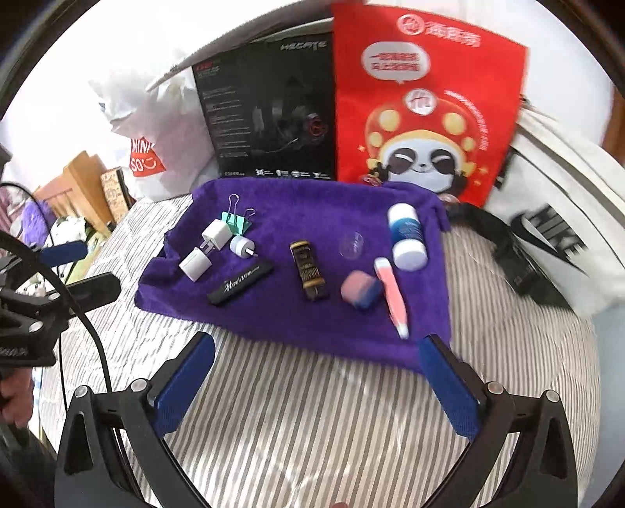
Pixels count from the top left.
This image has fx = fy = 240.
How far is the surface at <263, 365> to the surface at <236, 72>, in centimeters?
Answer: The distance from the surface at <263, 365> to the surface at <236, 72> is 36 centimeters.
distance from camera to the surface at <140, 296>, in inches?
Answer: The surface at <140, 296> sits 10 inches from the camera.
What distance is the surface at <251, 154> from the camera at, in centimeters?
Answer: From where the picture was taken, the surface at <251, 154> is about 35 centimeters away.
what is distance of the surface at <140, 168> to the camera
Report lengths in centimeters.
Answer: The distance between the lens and the surface at <140, 168> is 30 centimeters.
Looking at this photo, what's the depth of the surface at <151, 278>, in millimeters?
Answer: The surface at <151, 278> has a depth from the camera of 239 millimeters.
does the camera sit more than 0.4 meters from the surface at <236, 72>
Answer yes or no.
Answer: no
